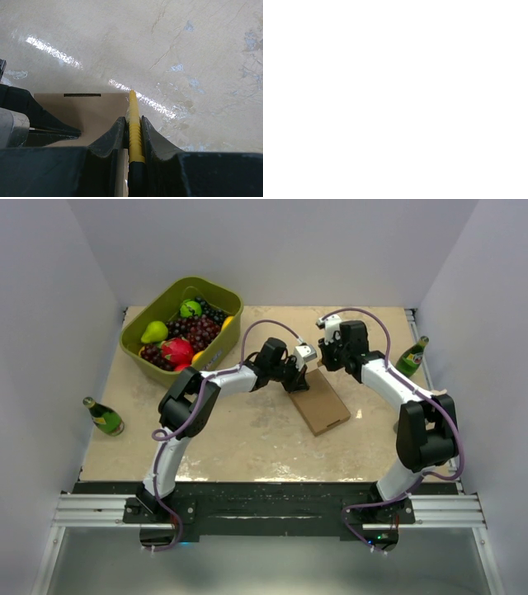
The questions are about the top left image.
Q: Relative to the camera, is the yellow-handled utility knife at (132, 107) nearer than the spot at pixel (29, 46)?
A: Yes
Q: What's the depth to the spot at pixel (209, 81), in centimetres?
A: Roughly 26.8 cm from the viewpoint.
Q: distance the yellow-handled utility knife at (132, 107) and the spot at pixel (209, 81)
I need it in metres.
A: Looks like 0.178 m.
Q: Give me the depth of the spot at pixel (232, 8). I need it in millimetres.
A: It's roughly 269 mm from the lens.
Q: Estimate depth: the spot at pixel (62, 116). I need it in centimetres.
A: Roughly 22.0 cm from the viewpoint.
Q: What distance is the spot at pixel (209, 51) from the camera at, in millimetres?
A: Maybe 268 mm.
